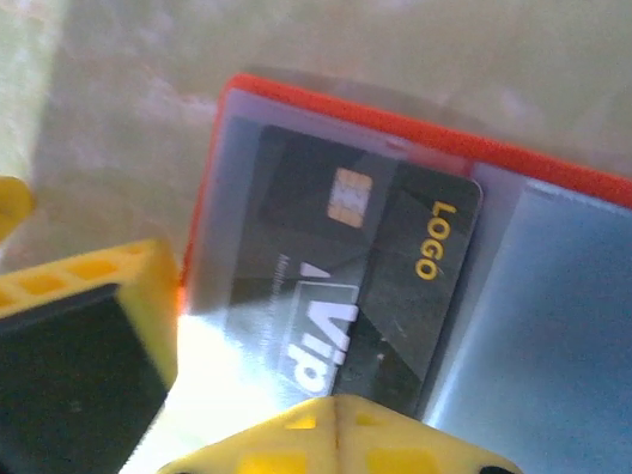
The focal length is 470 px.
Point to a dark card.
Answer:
[360, 274]

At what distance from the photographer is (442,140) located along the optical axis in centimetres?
9.7

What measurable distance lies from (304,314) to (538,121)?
7.1 centimetres

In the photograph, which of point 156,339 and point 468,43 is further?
point 156,339

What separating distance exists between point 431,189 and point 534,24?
36mm

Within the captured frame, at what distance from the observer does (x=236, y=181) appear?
129 mm

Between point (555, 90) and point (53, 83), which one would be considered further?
point (53, 83)

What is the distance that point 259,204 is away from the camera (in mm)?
126

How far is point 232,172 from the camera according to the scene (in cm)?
13.0

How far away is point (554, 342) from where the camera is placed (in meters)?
0.089

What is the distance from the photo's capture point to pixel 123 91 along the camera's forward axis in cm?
15.6

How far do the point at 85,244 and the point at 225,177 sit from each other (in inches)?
3.15

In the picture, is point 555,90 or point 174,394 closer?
point 555,90

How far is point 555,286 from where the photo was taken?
8.8cm

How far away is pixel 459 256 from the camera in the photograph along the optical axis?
0.319 feet

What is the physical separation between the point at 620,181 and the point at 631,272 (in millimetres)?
16

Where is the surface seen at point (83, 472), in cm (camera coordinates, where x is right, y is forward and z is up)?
(-5.1, 10.3, -5.2)

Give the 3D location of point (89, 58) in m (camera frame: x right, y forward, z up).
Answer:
(-0.080, 0.164, 0.063)
